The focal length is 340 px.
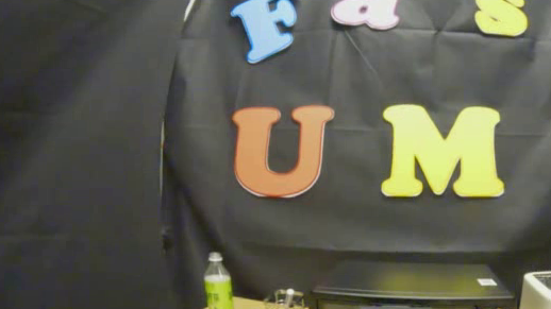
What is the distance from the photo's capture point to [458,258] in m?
0.744

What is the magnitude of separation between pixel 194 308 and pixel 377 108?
94.4cm

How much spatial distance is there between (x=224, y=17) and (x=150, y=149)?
0.592 m

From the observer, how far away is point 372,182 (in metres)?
0.887

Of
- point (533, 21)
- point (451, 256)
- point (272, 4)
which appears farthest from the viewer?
point (272, 4)

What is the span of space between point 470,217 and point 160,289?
98.2 cm

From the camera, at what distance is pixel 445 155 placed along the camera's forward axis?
84.0 centimetres

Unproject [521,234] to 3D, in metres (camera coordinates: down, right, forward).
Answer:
(0.238, 0.626, 0.695)

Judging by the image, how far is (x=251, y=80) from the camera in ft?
3.574

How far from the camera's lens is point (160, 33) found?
106.9cm

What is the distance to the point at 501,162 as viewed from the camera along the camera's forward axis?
2.544 ft

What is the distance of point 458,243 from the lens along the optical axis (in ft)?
2.476

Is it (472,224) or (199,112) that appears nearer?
(472,224)

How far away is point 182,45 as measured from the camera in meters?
1.145

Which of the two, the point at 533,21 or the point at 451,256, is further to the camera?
the point at 533,21

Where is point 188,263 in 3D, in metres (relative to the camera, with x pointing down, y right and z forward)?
(0.385, -0.309, 1.044)

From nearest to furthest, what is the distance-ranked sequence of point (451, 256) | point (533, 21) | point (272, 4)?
1. point (451, 256)
2. point (533, 21)
3. point (272, 4)

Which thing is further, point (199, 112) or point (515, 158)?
point (199, 112)

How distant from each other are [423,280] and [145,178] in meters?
0.857

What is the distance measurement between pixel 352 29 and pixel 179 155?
70.7 cm

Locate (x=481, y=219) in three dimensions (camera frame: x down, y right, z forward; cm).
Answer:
(19.3, 52.4, 75.2)

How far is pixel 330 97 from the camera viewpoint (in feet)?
3.271

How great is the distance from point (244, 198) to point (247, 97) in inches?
13.98
